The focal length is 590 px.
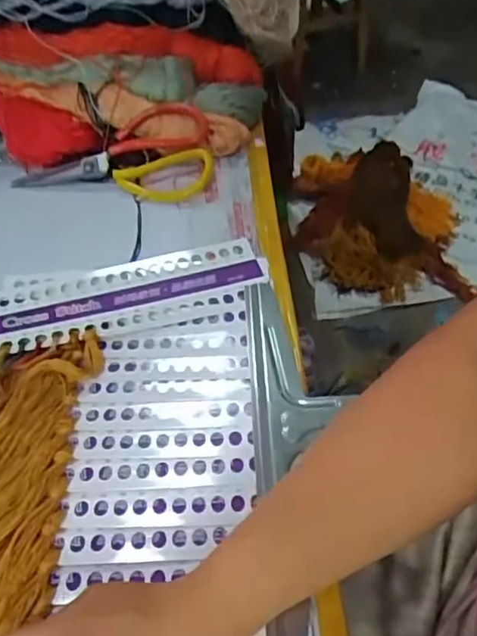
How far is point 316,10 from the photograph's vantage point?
1.941 m

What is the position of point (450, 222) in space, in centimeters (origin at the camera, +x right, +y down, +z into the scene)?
(52.6, -23.4, 147.5)

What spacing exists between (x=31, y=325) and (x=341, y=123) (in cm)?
142.7

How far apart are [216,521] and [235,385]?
4.30 inches

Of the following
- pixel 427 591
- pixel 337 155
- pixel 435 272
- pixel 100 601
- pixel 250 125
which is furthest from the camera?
pixel 337 155

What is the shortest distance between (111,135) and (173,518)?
42.6cm

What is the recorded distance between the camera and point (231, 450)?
0.429 m

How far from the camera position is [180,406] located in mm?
452

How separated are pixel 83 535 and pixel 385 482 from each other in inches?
8.04

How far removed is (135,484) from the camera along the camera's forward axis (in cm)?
41.6

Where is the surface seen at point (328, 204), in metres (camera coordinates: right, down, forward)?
(0.220, -0.276, 1.464)

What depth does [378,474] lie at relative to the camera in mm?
326

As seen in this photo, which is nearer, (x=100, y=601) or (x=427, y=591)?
(x=100, y=601)

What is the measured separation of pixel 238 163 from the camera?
0.655 metres

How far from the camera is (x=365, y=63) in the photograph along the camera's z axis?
2.198 m

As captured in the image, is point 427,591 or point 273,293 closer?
point 427,591

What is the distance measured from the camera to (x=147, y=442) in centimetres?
43.7

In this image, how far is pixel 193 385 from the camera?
0.463 meters

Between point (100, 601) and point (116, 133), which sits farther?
point (116, 133)

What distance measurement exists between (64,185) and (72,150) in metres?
0.046

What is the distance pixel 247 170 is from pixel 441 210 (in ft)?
3.251

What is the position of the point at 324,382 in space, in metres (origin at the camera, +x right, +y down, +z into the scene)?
(0.172, 0.130, 1.181)

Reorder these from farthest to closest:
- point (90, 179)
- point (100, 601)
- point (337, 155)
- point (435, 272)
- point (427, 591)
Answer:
point (337, 155) → point (435, 272) → point (90, 179) → point (427, 591) → point (100, 601)
